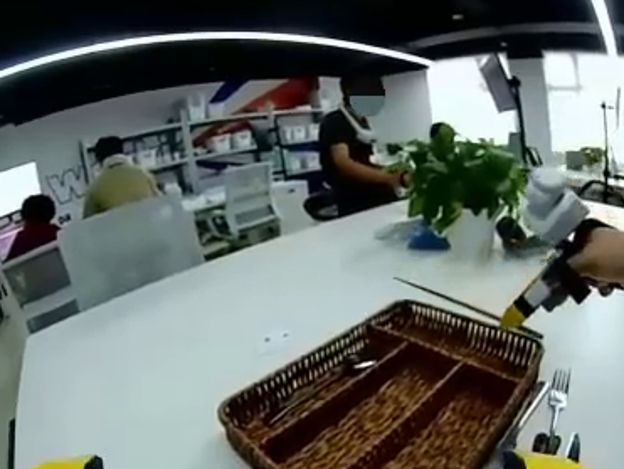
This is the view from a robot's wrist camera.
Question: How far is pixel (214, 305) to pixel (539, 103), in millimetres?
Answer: 5545 millimetres

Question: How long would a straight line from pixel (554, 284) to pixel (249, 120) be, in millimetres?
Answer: 5161 millimetres

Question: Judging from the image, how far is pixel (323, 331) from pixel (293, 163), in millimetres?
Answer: 4602 millimetres

